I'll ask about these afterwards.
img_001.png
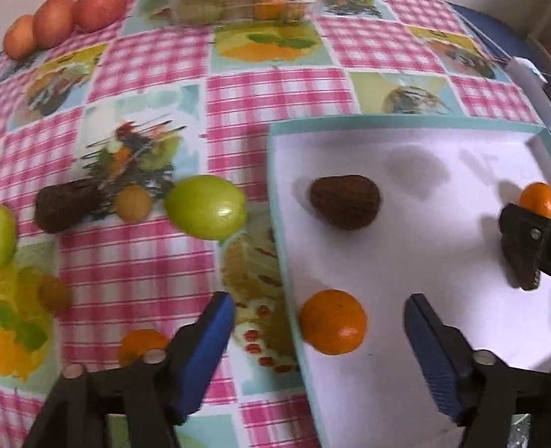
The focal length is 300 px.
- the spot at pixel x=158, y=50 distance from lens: 262 millimetres
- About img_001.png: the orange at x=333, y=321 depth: 144 millimetres
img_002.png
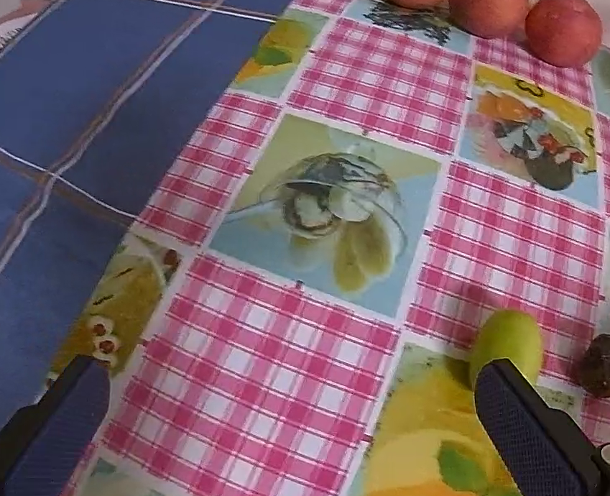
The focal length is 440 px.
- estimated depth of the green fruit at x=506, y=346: 198 millimetres
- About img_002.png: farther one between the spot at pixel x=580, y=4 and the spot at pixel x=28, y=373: the spot at pixel x=580, y=4
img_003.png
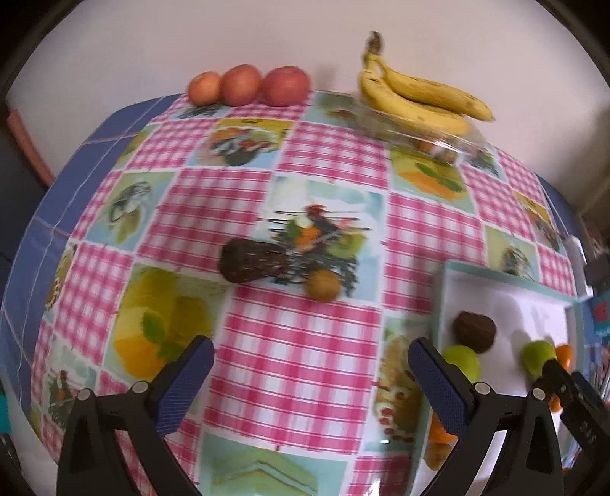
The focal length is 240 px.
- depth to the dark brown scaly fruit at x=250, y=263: 172 millimetres
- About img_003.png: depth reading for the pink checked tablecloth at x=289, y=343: 175 millimetres
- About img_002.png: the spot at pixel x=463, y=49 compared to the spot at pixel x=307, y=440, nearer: the spot at pixel x=307, y=440
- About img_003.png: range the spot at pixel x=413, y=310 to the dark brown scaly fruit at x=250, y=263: 143 millimetres
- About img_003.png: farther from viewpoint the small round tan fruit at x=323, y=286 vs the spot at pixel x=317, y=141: the spot at pixel x=317, y=141
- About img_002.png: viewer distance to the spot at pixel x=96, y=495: 187 millimetres
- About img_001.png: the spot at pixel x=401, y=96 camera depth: 242 millimetres
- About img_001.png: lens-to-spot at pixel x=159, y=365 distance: 73 millimetres
